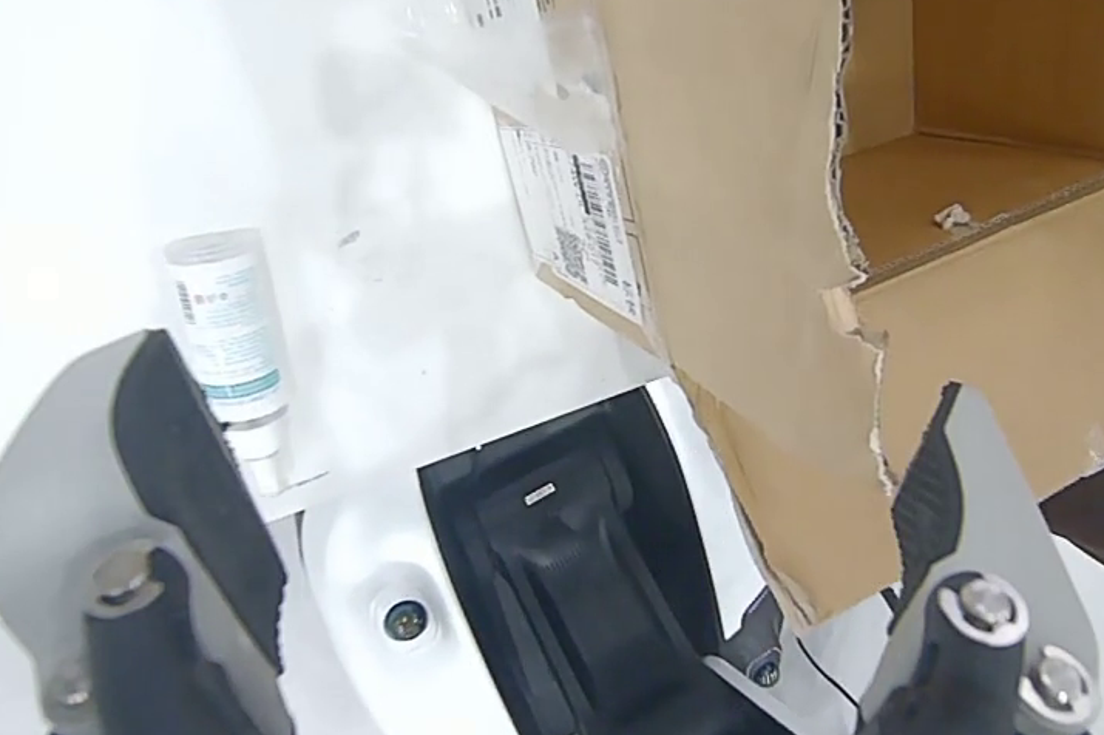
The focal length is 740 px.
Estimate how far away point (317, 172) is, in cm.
38.0
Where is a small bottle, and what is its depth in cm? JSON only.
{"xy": [224, 321], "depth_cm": 35.0}
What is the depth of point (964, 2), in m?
0.443
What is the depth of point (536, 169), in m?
0.365
